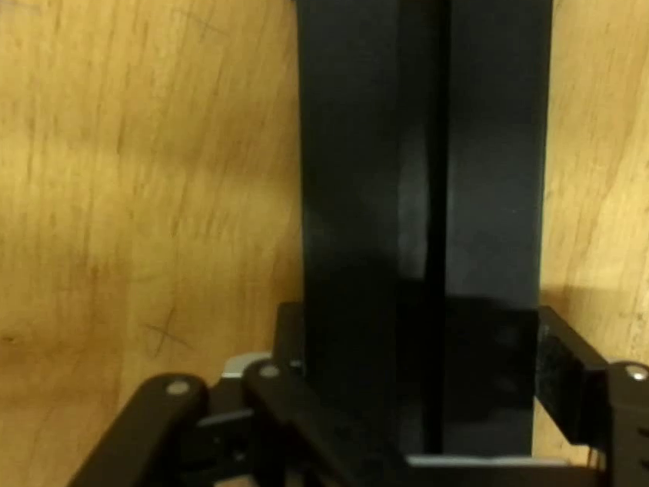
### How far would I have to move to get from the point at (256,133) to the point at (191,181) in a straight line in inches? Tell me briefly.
0.9 in or so.

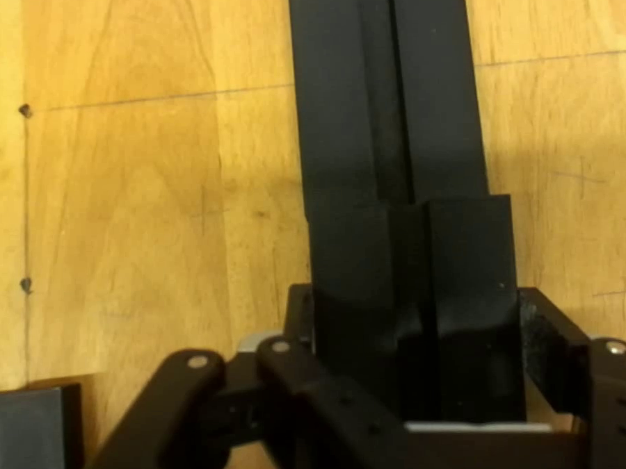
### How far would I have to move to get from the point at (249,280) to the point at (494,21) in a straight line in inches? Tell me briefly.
5.4 in or so.

